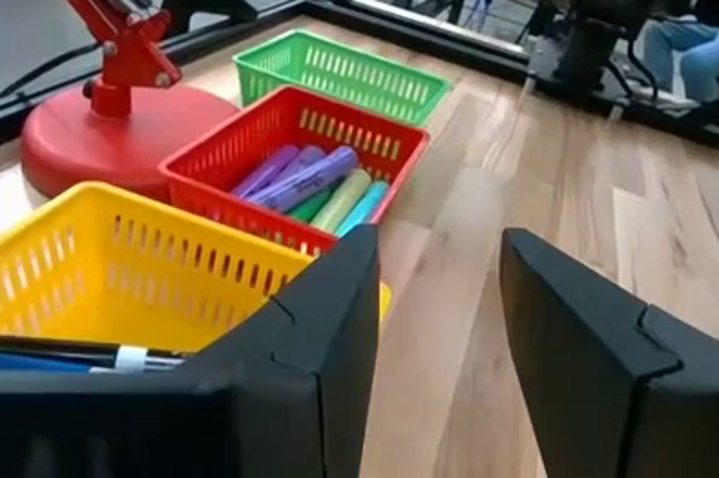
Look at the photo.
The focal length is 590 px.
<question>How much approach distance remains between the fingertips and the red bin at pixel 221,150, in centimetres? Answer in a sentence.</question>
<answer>Ignoring sideways offset, the red bin at pixel 221,150 is ahead of the fingertips along the gripper's pointing direction by 23.6 centimetres.</answer>
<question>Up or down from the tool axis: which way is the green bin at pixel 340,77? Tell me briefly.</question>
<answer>It's down.</answer>
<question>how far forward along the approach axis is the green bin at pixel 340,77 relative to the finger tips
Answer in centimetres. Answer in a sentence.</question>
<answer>Measured along the approach axis, the fingertips are short of the green bin at pixel 340,77 by 43.2 centimetres.</answer>
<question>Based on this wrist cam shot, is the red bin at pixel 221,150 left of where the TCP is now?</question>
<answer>Yep</answer>
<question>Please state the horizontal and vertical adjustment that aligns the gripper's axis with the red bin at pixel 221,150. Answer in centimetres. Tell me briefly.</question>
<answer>It's 11.6 centimetres left and 6.3 centimetres down.</answer>
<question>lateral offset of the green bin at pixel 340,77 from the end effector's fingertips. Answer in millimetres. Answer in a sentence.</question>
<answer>To be in line with the green bin at pixel 340,77, the fingertips should slide 64 millimetres left.</answer>
